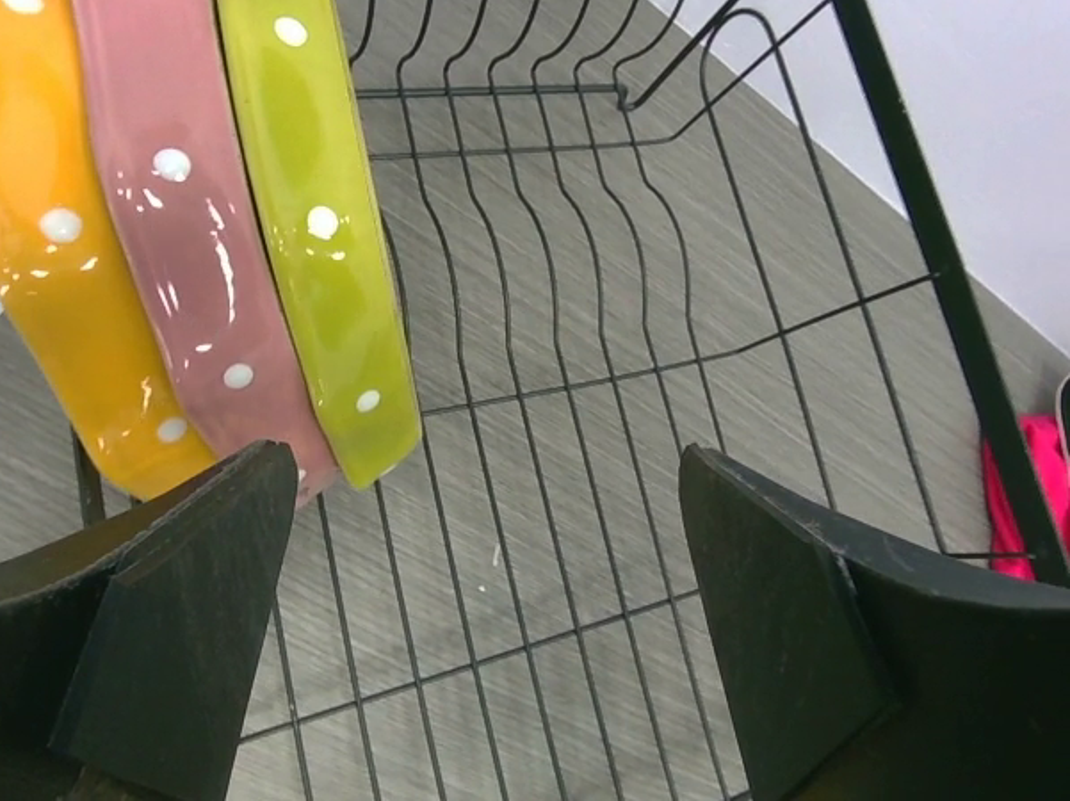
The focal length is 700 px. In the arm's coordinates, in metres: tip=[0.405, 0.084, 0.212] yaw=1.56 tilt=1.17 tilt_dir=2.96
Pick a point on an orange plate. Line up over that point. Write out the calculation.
Orange plate: pixel (20, 196)
Spot straight below the gripper: (331, 517)
Error right in the picture ~ -0.095 m
Error up in the picture ~ 0.047 m
Picture right, in the arm's axes = (cos(yaw), sin(yaw)) = (cos(1.56), sin(1.56)) = (0.011, 1.000)
Picture up, in the arm's axes = (-sin(yaw), cos(yaw)) = (-1.000, 0.011)
Move = error right * picture right + error up * picture up = -0.095 * (0.011, 1.000) + 0.047 * (-1.000, 0.011) = (-0.048, -0.094) m
Goal = tip + move = (0.405, 0.084) + (-0.048, -0.094) = (0.357, -0.010) m
Length of the move = sqrt((-0.048)**2 + (-0.094)**2) = 0.106 m
Already lined up (within 0.02 m)? 0.106 >= 0.02, so no
